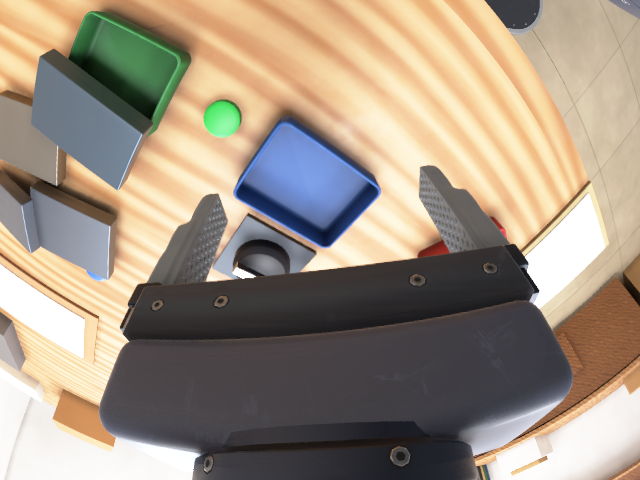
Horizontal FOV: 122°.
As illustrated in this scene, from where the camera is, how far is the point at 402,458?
34 millimetres

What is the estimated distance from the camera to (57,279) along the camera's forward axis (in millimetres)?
410

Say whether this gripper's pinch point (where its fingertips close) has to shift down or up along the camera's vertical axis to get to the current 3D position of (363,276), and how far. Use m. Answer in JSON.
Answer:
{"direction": "down", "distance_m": 0.035}

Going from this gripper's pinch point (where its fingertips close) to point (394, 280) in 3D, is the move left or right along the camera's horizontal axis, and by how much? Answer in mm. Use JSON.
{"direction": "right", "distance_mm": 19}

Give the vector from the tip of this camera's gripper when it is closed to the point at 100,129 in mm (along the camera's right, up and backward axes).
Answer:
(-211, 81, -58)

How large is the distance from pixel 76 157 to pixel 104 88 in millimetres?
95

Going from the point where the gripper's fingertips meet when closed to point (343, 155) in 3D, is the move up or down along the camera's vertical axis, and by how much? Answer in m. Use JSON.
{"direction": "up", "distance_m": 0.062}

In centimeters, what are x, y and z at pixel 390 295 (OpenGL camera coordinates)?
(1.7, -1.3, -6.9)

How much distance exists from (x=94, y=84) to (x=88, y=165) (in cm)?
9.7

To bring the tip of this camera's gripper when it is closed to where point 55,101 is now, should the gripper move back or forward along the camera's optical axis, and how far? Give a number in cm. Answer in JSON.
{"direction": "forward", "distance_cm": 3.0}

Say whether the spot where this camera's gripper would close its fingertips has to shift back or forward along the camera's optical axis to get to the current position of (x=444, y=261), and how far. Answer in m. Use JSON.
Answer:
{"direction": "back", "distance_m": 0.087}

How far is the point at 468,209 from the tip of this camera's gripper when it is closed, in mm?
80

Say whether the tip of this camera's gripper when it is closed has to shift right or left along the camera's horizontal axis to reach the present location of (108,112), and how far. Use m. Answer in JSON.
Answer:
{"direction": "left", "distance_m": 0.191}

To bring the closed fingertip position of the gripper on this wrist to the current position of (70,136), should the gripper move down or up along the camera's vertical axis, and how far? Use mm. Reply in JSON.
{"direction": "up", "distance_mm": 84}

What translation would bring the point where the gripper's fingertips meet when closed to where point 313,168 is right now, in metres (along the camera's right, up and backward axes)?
(-0.007, 0.053, -0.162)

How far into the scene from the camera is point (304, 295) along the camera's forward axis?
2.86 inches

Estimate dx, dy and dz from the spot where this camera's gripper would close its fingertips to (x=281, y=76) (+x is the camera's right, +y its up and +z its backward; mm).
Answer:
(-38, 136, -102)

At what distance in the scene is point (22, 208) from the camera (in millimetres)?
259

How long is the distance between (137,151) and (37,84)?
0.475 ft

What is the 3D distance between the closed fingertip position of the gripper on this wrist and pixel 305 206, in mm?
192
